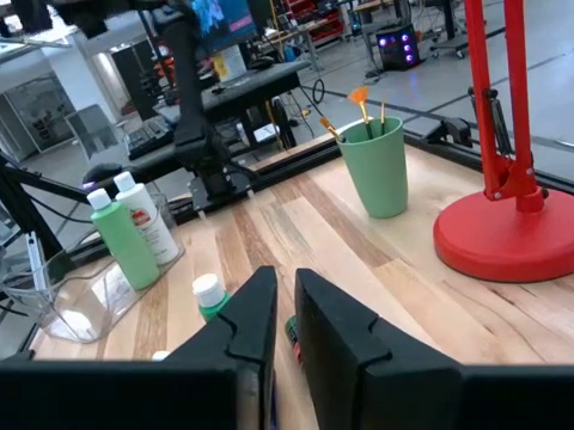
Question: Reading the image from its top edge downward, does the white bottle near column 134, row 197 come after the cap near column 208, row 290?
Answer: No.

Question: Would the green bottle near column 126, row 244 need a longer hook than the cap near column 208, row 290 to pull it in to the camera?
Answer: Yes.

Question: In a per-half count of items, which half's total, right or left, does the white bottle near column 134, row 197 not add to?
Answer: Right.

